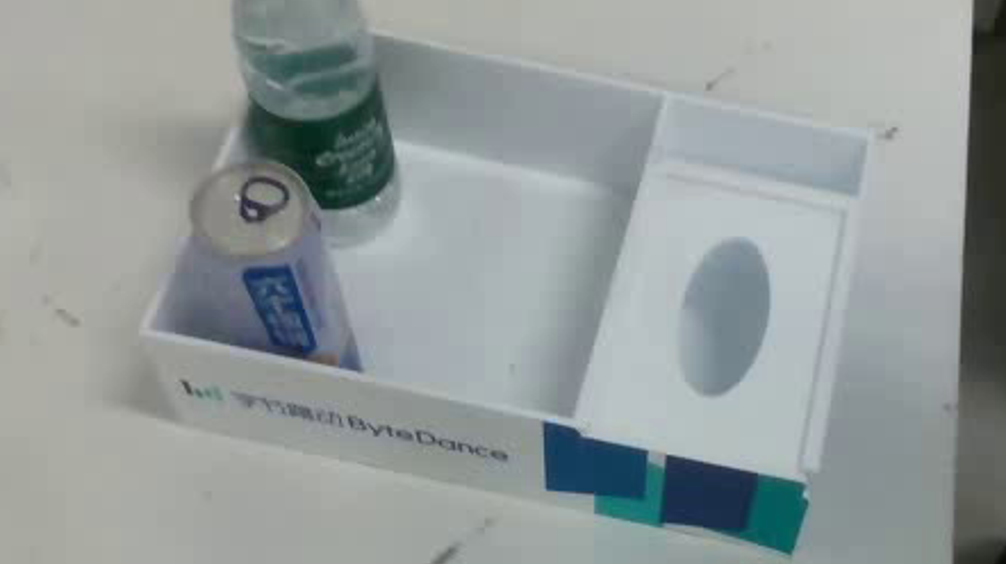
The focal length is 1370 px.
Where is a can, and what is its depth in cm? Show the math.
Pixel: (274, 264)
Opposite edges: (224, 170), (279, 353)
Size in pixels = sqrt((279 - 224)^2 + (353 - 170)^2) = 191 px
Real size ≈ 8.3 cm
Distance = focal length * real size / size in pixels = 1370 * 8.3 / 191 = 59.5 cm
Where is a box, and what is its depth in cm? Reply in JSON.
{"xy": [349, 412], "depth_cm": 62.7}
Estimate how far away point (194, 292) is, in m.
0.613
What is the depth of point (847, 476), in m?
0.680
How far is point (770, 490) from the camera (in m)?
0.607
